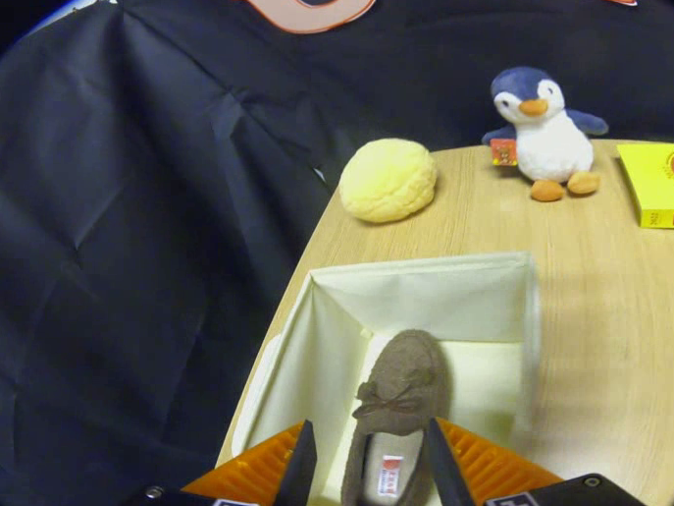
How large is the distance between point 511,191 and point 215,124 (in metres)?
0.769

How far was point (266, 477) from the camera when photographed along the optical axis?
0.272 feet

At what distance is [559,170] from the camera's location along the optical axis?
0.374 meters

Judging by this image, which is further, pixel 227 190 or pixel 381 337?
pixel 227 190

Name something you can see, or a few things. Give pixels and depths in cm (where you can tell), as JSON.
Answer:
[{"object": "yellow bun toy", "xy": [387, 181], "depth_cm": 50.0}, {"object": "brown slipper", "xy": [396, 424]}, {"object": "plush penguin", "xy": [545, 135], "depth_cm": 36.1}, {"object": "wooden table", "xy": [644, 321], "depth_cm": 22.7}, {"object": "open cream storage box", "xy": [418, 287], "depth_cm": 26.2}]

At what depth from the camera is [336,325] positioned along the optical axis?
32.7 centimetres

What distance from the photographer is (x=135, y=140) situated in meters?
0.706

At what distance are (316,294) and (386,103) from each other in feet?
2.168

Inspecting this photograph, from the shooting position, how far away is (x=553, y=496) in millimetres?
47

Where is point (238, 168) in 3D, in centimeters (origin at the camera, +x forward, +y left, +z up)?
(86.3, 28.0, 28.0)

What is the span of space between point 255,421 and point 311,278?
0.156 metres

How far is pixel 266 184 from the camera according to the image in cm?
95.2

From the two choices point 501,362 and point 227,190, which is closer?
point 501,362

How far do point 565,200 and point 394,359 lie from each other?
0.374 metres

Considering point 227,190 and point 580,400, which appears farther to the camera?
point 227,190

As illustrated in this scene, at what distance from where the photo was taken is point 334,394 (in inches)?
12.36

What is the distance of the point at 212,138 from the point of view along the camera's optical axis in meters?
0.820

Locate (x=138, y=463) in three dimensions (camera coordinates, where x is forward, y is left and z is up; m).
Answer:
(0.570, 0.578, -0.621)
